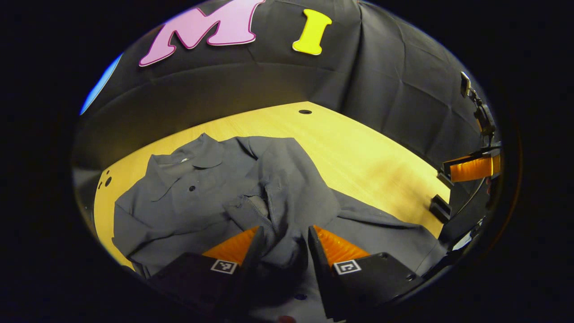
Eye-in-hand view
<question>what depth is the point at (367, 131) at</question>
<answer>Roughly 16.4in.</answer>
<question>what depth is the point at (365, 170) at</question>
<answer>Roughly 10.8in.</answer>
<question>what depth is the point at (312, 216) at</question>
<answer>Roughly 6.7in.</answer>
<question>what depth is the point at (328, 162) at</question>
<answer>Roughly 11.4in.</answer>
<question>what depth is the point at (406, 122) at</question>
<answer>Roughly 21.3in.</answer>
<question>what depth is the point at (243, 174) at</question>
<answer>Roughly 10.0in.</answer>
